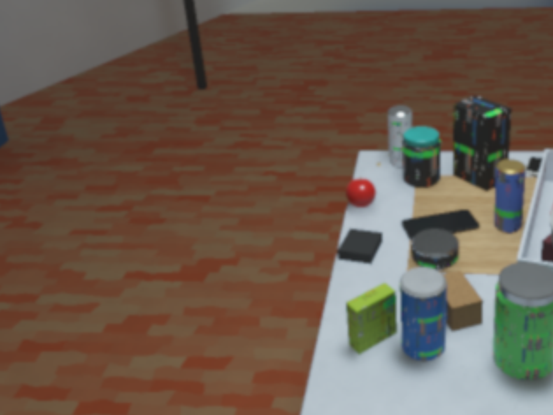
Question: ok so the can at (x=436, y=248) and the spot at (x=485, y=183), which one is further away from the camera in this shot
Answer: the spot at (x=485, y=183)

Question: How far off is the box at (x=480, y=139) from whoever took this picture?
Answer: 1.30 m

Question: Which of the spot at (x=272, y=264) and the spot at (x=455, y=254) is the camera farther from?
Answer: the spot at (x=272, y=264)

